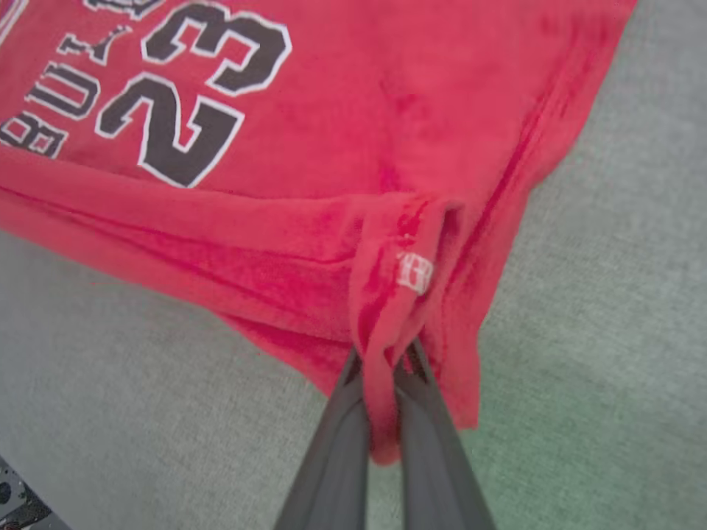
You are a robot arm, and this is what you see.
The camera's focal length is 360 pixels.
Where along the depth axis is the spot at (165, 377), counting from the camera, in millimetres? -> 157 millimetres.
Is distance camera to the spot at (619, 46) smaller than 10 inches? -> Yes.
